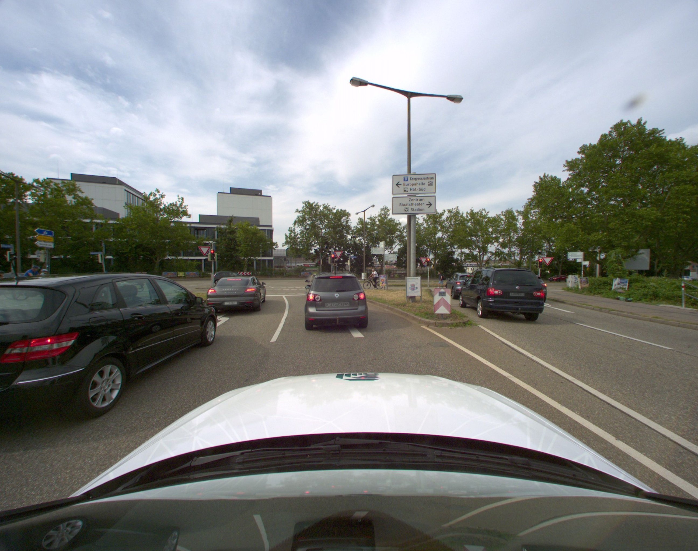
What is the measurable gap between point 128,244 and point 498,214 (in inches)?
2665

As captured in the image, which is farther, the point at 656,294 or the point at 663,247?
the point at 663,247

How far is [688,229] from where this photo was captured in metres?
33.1

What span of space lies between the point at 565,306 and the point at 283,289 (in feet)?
64.9

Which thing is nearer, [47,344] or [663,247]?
[47,344]

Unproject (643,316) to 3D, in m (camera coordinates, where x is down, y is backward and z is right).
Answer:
(1.55, -9.69, 10.76)

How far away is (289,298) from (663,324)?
50.9 ft

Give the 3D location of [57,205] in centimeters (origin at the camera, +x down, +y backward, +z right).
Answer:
(-809, -3108, -3525)

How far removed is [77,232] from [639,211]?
72357 mm

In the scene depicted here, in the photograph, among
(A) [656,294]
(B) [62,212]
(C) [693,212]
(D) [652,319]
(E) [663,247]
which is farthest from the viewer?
(E) [663,247]

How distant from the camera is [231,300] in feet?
30.7

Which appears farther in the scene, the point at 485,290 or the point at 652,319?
the point at 652,319

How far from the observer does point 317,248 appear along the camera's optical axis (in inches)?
1870

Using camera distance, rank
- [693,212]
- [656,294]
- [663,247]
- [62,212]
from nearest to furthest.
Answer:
[656,294]
[693,212]
[62,212]
[663,247]

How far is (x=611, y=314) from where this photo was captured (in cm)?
1078

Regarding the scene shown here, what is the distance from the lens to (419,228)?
169ft

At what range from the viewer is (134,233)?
38.1m

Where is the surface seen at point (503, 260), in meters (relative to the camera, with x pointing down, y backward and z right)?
(-3.17, -62.48, 35.84)

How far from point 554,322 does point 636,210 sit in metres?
35.8

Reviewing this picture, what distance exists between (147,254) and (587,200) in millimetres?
59706

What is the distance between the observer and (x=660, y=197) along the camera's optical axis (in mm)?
30695

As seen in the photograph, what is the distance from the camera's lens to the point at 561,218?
40.2 meters

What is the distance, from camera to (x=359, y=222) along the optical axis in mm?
46390
